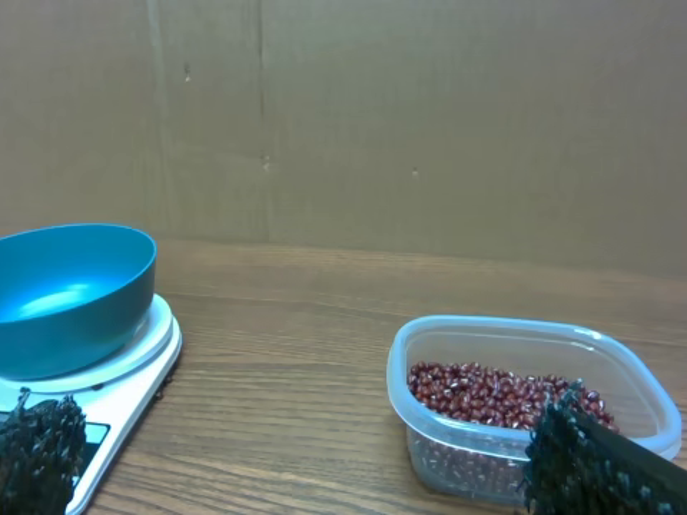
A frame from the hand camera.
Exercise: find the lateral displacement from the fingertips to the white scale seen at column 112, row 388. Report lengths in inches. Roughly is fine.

6 in to the left

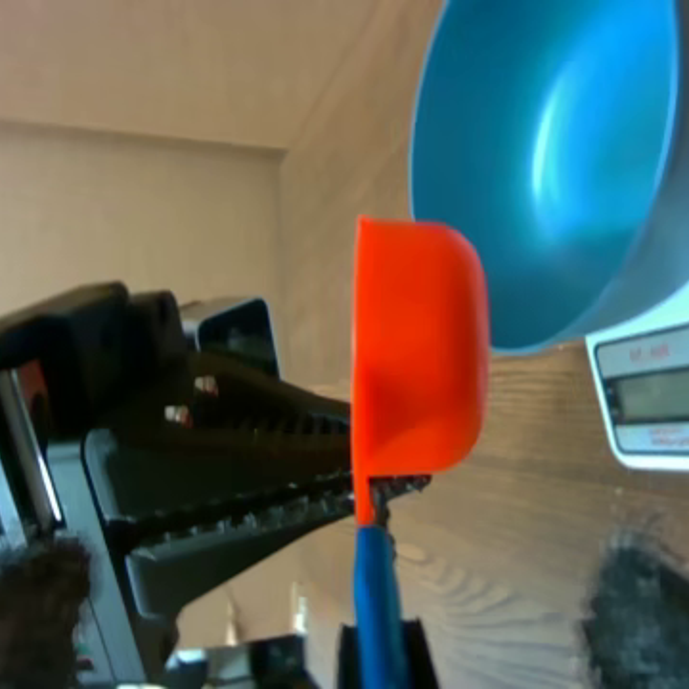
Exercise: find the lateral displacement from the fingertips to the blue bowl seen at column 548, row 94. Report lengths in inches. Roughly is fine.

4 in to the right

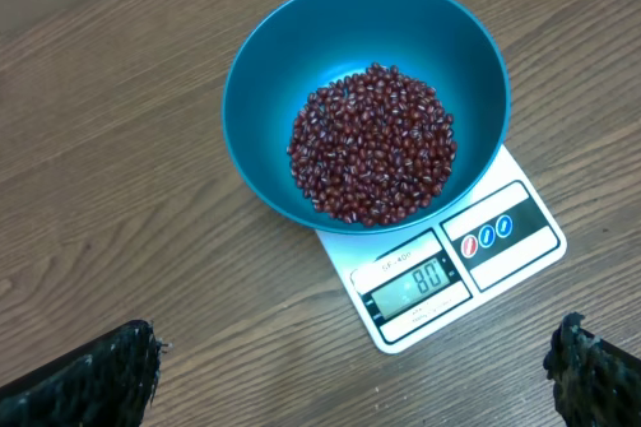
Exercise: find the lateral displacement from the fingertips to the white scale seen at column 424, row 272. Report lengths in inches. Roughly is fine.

2 in to the right

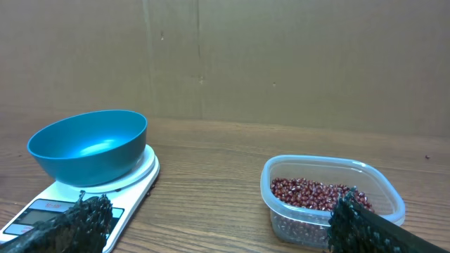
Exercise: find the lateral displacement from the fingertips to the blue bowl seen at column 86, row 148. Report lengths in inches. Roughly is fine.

10 in to the left

